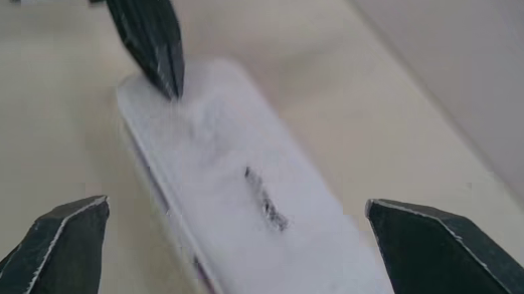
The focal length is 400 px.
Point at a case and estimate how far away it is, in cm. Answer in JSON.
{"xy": [266, 258], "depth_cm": 18.9}
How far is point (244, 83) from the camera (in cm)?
23.7
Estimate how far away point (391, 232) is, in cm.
9.0
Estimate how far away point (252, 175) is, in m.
0.207
